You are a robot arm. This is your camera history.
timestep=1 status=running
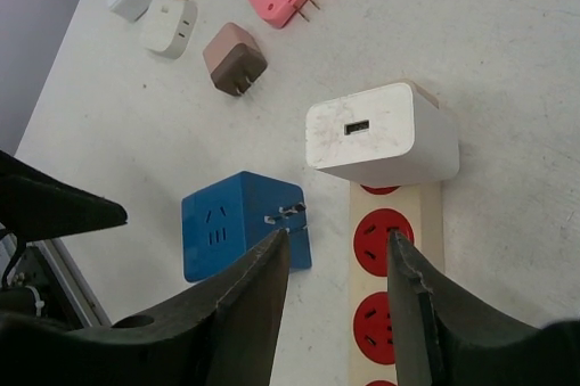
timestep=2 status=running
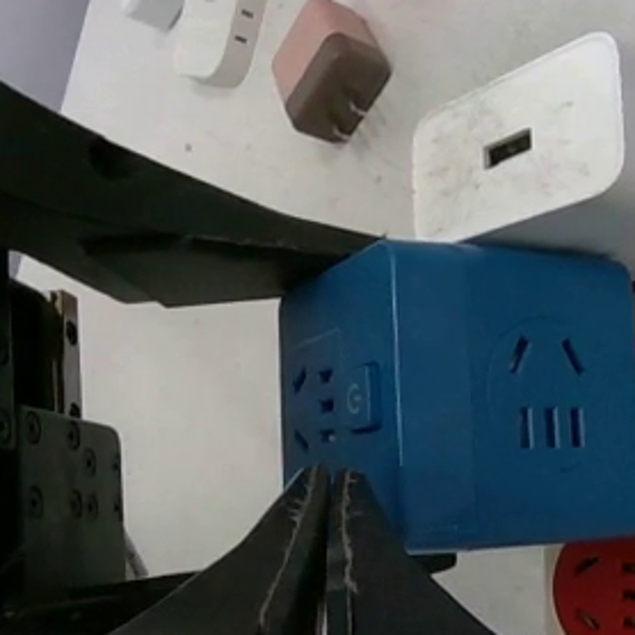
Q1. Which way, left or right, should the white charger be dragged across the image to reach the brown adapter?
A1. Left

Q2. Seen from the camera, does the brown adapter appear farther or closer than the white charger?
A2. Farther

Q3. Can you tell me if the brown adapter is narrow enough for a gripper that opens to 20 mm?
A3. No

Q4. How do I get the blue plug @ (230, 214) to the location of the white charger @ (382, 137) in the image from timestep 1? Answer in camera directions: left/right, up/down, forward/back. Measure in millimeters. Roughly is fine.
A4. Right 87 mm / up 36 mm / back 86 mm

